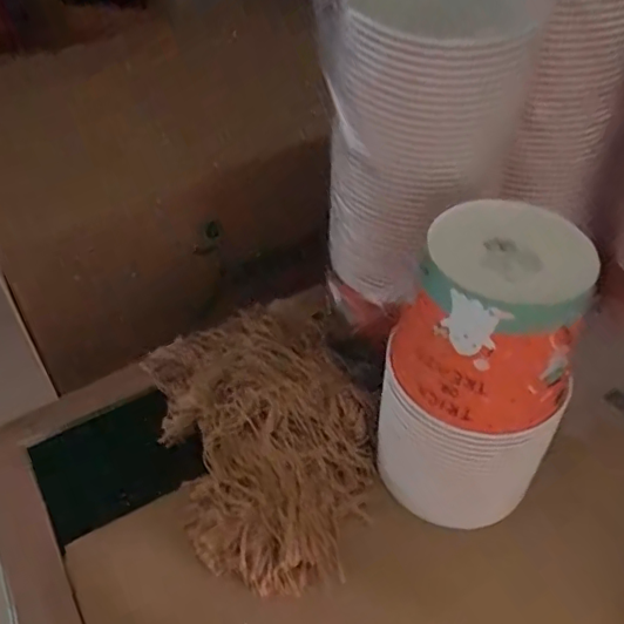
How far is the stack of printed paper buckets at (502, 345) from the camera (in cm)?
57.1
